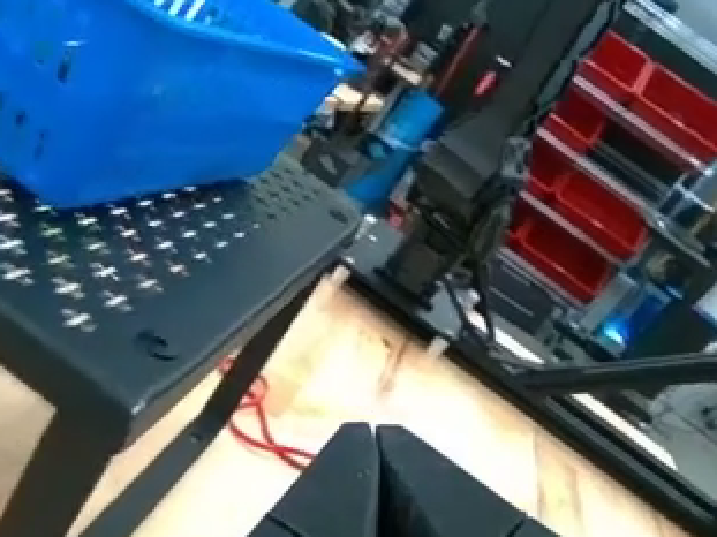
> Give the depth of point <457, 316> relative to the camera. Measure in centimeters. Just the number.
70.0
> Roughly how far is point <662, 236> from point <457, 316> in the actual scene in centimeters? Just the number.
357.9
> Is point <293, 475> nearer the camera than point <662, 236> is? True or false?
true
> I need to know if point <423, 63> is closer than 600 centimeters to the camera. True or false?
true
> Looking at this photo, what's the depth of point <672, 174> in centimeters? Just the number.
405.9
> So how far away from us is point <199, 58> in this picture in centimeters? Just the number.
16.9
